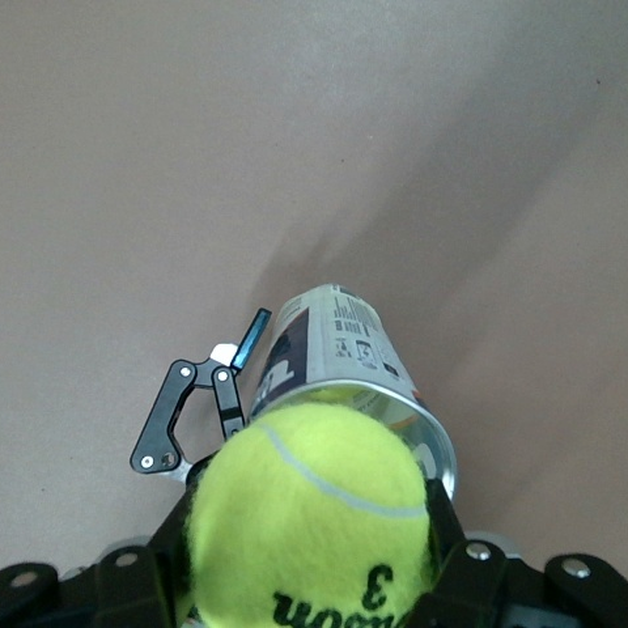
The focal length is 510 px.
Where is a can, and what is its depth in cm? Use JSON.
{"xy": [334, 353], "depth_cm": 19.3}
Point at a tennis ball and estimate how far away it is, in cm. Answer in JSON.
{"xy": [308, 526], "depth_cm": 11.3}
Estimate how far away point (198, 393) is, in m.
0.37
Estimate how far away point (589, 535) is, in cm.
42.2
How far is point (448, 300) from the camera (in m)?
0.37
